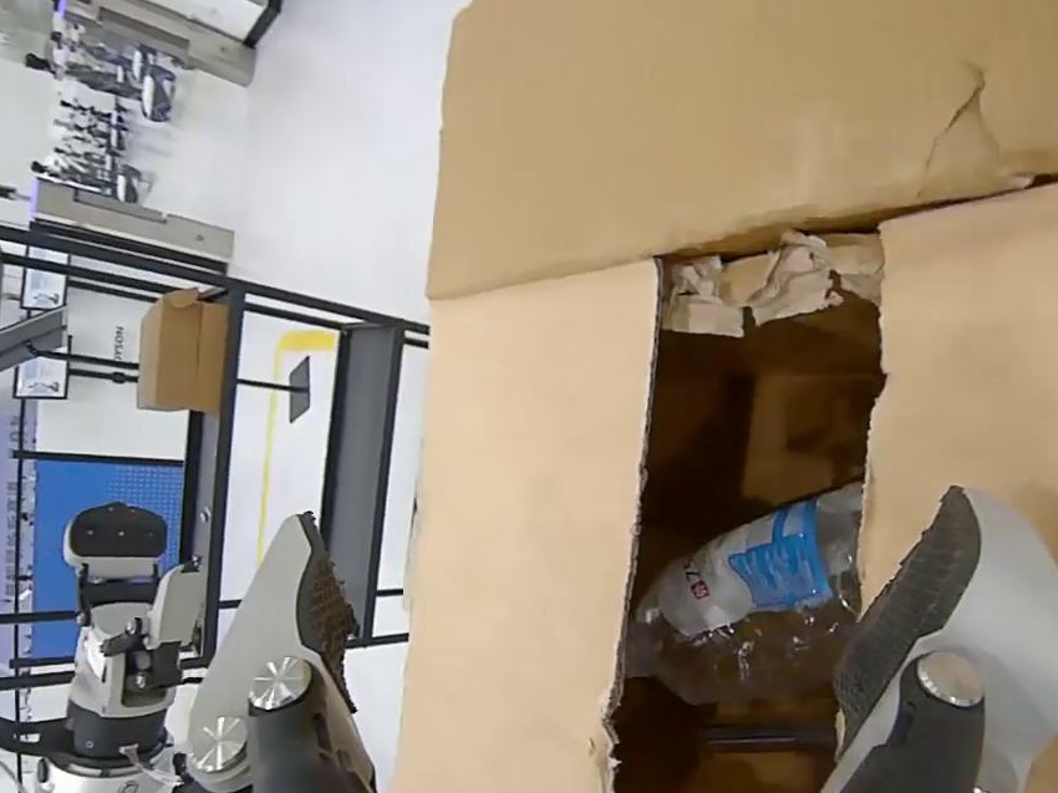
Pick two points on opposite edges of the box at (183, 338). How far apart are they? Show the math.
Physical size ≈ 21.4 cm
Edge pixels: (180, 409), (186, 290)
Apparent size = √((186 − 180)² + (409 − 290)²) = 119 px
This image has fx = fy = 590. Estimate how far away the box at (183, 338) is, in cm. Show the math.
Depth = focal length × physical size ÷ apparent size = 590 × 21.4 ÷ 119 = 106.1 cm
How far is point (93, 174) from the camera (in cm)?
322.8
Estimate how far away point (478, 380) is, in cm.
21.6
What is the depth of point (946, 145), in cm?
10.4
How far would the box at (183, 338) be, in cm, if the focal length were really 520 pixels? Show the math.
Depth = focal length × physical size ÷ apparent size = 520 × 21.4 ÷ 119 = 93.5 cm
